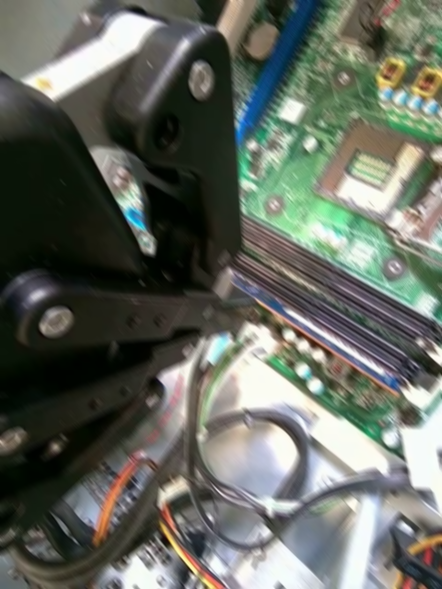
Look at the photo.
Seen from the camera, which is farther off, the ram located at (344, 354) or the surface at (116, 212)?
the ram located at (344, 354)

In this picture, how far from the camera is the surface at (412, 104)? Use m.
~0.173 meters

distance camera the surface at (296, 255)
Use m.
~0.203 meters

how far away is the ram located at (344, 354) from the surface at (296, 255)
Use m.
~0.062 meters

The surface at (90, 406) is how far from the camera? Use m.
~0.083 meters

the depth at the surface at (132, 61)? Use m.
~0.065 meters

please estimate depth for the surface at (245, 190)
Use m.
~0.223 meters

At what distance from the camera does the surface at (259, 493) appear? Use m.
~0.228 meters

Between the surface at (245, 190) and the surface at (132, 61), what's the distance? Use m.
~0.162 meters

